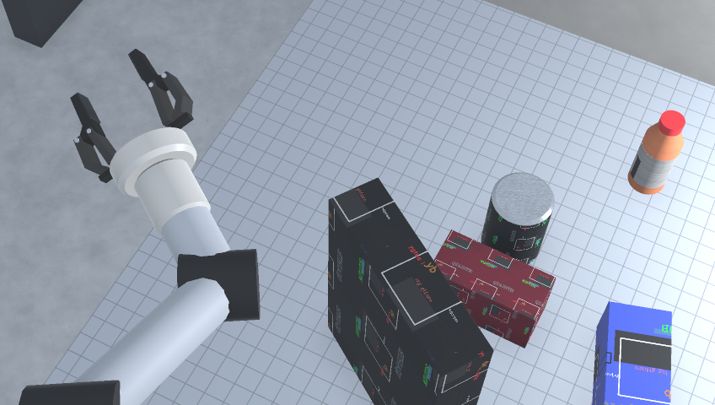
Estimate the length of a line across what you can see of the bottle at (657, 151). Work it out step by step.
True size ≈ 4.6 cm
Edges: (641, 143), (675, 160)
Apparent size = √((675 − 641)² + (160 − 143)²) = 38 px
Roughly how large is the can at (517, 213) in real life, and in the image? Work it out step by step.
True size ≈ 10.1 cm
Edges: (505, 253), (531, 173)
Apparent size = √((531 − 505)² + (253 − 173)²) = 84 px
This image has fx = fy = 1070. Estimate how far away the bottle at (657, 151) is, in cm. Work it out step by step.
Depth = focal length × true size ÷ apparent size = 1070 × 4.6 ÷ 38 = 129.5 cm
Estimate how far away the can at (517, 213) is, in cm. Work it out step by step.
Depth = focal length × true size ÷ apparent size = 1070 × 10.1 ÷ 84 = 128.7 cm
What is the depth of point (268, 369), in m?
1.246
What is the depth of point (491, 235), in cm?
129.1
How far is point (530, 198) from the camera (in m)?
1.251
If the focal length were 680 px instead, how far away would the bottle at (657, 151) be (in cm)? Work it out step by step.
Depth = focal length × true size ÷ apparent size = 680 × 4.6 ÷ 38 = 82.3 cm
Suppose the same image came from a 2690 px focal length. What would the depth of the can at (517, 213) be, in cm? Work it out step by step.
Depth = focal length × true size ÷ apparent size = 2690 × 10.1 ÷ 84 = 323.4 cm
